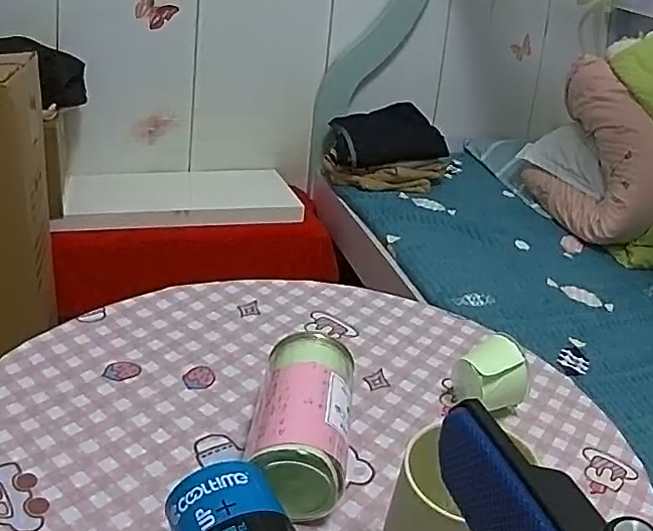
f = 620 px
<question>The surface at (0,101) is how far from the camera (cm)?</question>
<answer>92.5 centimeters</answer>
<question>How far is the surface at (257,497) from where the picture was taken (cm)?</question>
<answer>33.4 centimeters</answer>
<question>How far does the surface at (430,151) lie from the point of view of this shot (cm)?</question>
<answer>177.2 centimeters</answer>
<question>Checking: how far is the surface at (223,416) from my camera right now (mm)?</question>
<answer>484 millimeters</answer>
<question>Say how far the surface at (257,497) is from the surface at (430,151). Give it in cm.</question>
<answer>154.6 centimeters</answer>
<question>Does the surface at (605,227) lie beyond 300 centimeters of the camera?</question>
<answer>no</answer>
